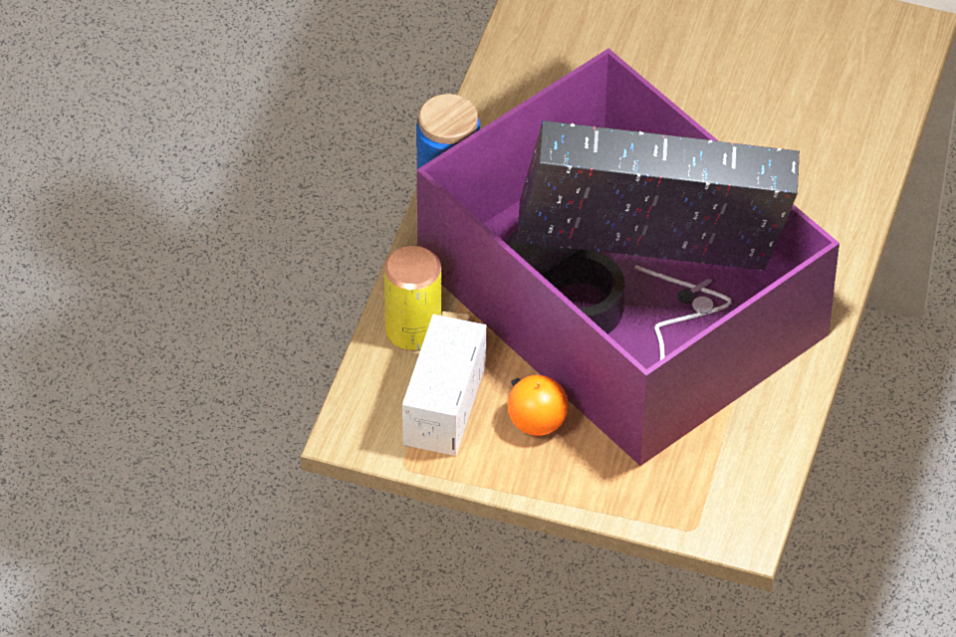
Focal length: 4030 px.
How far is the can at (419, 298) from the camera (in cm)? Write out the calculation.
Actual size ≈ 6.5 cm
Endpoints: (384, 298), (440, 298)
Size in pixels = 440 - 384 = 56 px
Distance = focal length * actual size / size in pixels = 4030 * 6.5 / 56 = 467.8 cm
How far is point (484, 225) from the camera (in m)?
4.65
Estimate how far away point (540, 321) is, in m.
4.65
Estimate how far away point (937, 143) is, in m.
5.29
